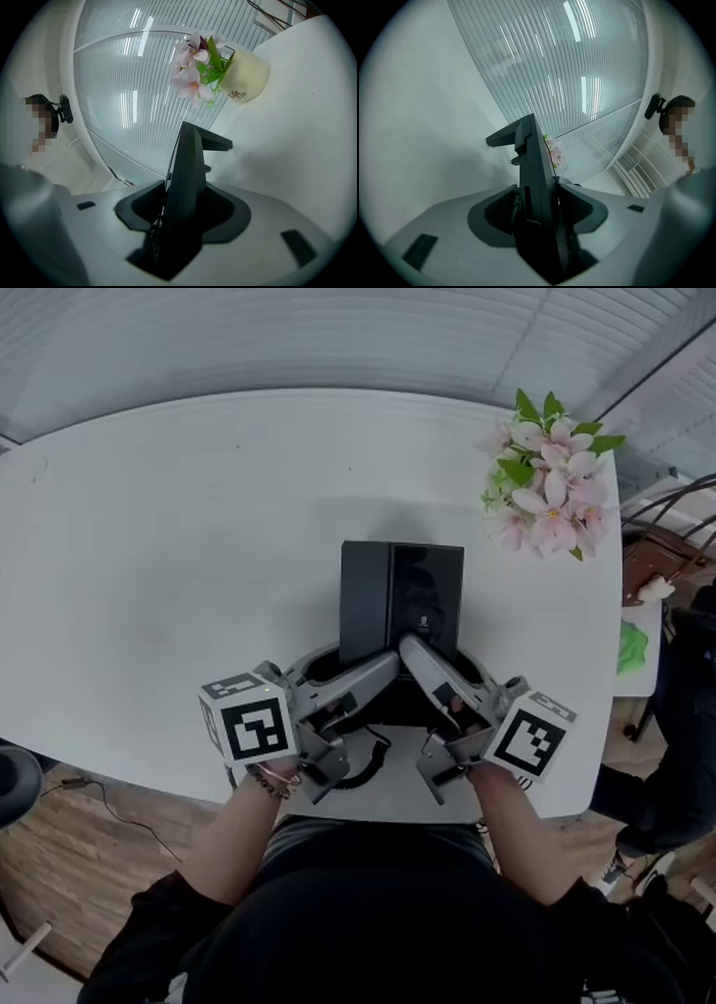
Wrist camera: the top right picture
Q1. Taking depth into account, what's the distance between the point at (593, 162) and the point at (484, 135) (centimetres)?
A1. It comes to 154.0 centimetres.

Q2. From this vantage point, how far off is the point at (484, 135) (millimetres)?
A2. 186 millimetres from the camera.

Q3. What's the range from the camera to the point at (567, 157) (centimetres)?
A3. Roughly 84.4 centimetres.

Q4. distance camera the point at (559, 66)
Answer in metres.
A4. 0.315 metres, roughly.

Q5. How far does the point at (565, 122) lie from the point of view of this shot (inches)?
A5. Estimated at 22.0 inches.

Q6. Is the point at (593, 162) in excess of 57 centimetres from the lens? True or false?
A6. True.

